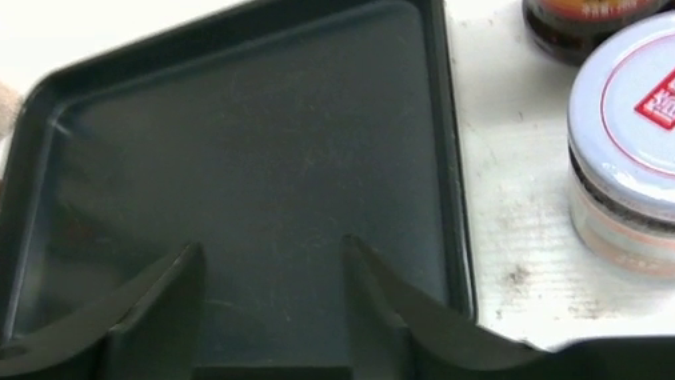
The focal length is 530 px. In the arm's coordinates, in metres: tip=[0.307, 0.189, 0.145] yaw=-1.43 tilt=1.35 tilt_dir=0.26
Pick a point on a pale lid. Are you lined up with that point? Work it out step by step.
Pale lid: pixel (640, 106)
Going straight down, the gripper lands at: (405, 322)
Offset right in the image: about 0.102 m
Offset up in the image: about 0.034 m
Image right, in the arm's axes = (cos(yaw), sin(yaw)) = (cos(-1.43), sin(-1.43)) = (0.140, -0.990)
Image up, in the arm's axes = (-sin(yaw), cos(yaw)) = (0.990, 0.140)
Move = offset right * image right + offset up * image up = 0.102 * (0.140, -0.990) + 0.034 * (0.990, 0.140) = (0.048, -0.096) m
Target = tip + move = (0.307, 0.189) + (0.048, -0.096) = (0.355, 0.093) m
Distance to move = sqrt(0.048^2 + (-0.096)^2) = 0.107 m
Lined up (within 0.02 m)? 0.107 >= 0.02, so no
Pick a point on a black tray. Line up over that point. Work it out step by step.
Black tray: pixel (279, 126)
Going straight down, the gripper lands at: (405, 322)
Offset right in the image: about -0.064 m
Offset up in the image: about 0.125 m
Image right, in the arm's axes = (cos(yaw), sin(yaw)) = (cos(-1.43), sin(-1.43)) = (0.140, -0.990)
Image up, in the arm's axes = (-sin(yaw), cos(yaw)) = (0.990, 0.140)
Move = offset right * image right + offset up * image up = -0.064 * (0.140, -0.990) + 0.125 * (0.990, 0.140) = (0.115, 0.081) m
Target = tip + move = (0.307, 0.189) + (0.115, 0.081) = (0.422, 0.270) m
Distance to move = sqrt(0.115^2 + 0.081^2) = 0.141 m
Already lined up (within 0.02 m)? 0.141 >= 0.02, so no
